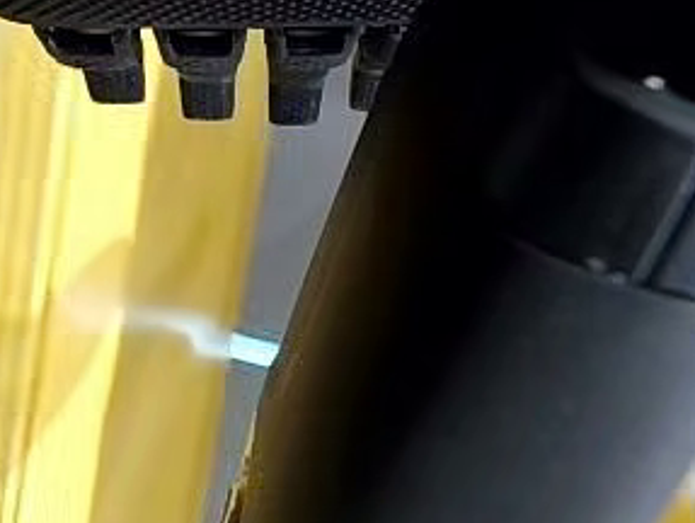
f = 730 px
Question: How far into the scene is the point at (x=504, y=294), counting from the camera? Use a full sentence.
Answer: The point at (x=504, y=294) is at a depth of 75 mm.

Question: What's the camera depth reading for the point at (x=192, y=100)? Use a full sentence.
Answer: From the lens, the point at (x=192, y=100) is about 145 mm away.

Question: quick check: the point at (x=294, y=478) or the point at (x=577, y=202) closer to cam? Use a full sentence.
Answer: Between the point at (x=577, y=202) and the point at (x=294, y=478), the nearer to the camera turns out to be the point at (x=577, y=202).

